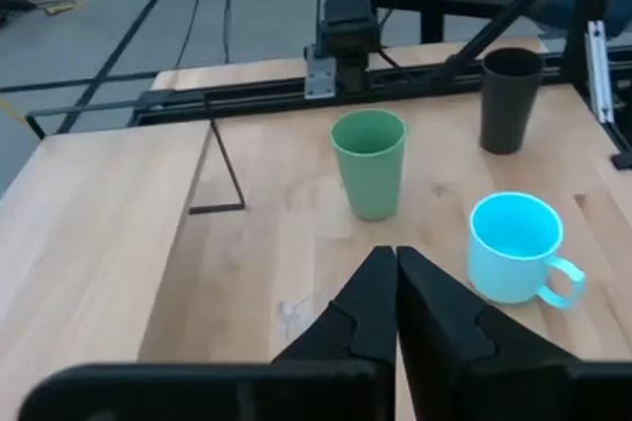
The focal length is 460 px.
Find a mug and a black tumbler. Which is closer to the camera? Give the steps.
Mug: pixel (515, 223), depth ≈ 48.5 cm
Black tumbler: pixel (512, 64), depth ≈ 60.6 cm
Depths: 48.5 < 60.6
Answer: mug
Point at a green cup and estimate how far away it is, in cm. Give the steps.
Pixel: (367, 130)
Endpoints: (368, 110), (368, 220)
Size in the image = 220 − 110 = 110 px
Physical size ≈ 13.5 cm
Distance = focal length × physical size / size in the image = 460 × 13.5 / 110 = 56.5 cm
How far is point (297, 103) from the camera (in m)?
0.77
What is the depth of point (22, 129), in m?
2.32
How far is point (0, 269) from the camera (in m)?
0.39
